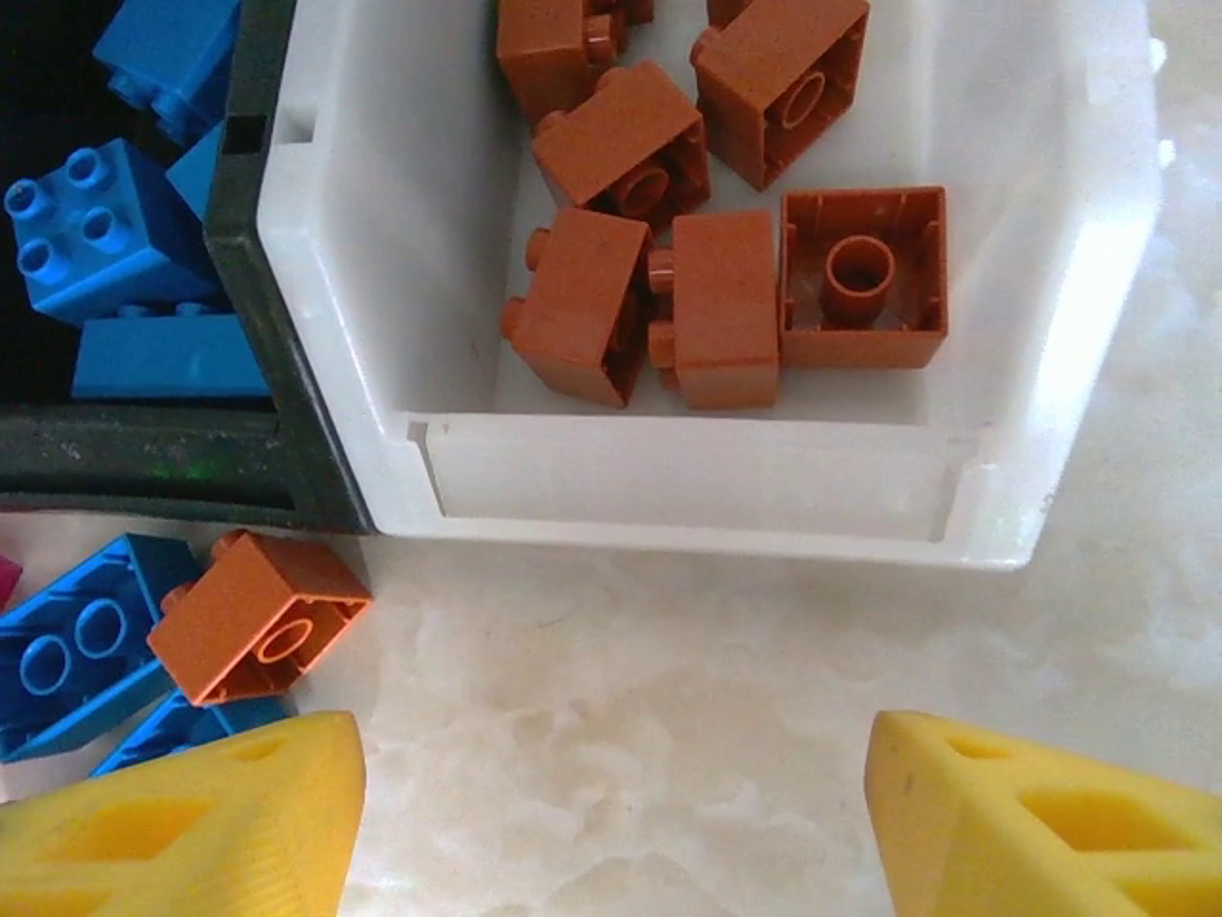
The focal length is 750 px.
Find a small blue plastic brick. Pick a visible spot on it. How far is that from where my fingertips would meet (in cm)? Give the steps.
Where the fingertips would meet: pixel (616, 750), depth: about 9.3 cm
Small blue plastic brick: pixel (79, 663), depth: about 16.9 cm
Ahead = object depth - fingertip depth = 16.9 - 9.3 = 7.6 cm
Right of the fingertips: about -12.2 cm
Down from the fingertips: about 1.0 cm
Total distance = sqrt(ahead^2 + right^2 + down^2) = sqrt(7.6^2 + (-12.2)^2 + 1.0^2) = 14.4 cm
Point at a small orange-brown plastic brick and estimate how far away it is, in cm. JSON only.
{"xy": [778, 71], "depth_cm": 15.0}
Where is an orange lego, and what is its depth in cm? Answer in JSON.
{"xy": [715, 352], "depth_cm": 14.1}
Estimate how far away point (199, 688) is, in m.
0.151
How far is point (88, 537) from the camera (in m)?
0.201
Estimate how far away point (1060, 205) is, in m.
0.094
